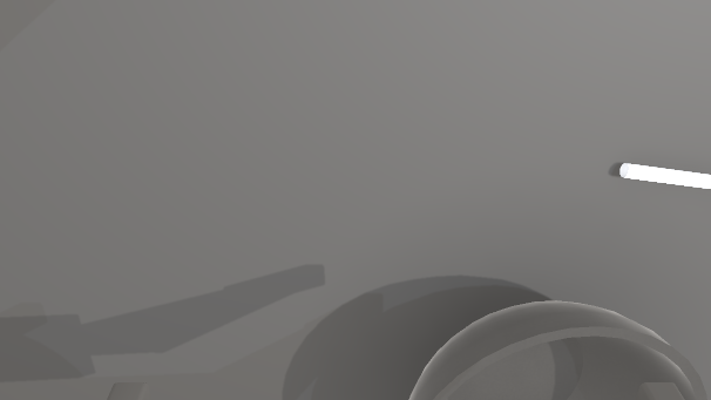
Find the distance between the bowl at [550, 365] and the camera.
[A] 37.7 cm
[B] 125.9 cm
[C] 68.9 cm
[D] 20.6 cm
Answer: [D]
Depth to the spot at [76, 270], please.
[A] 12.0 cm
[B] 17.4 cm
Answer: [B]
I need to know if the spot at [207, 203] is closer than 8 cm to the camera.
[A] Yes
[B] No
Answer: [B]
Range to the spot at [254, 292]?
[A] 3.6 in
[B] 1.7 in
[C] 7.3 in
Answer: [C]
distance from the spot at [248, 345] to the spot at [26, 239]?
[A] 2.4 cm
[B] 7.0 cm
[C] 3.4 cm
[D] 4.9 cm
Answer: [B]
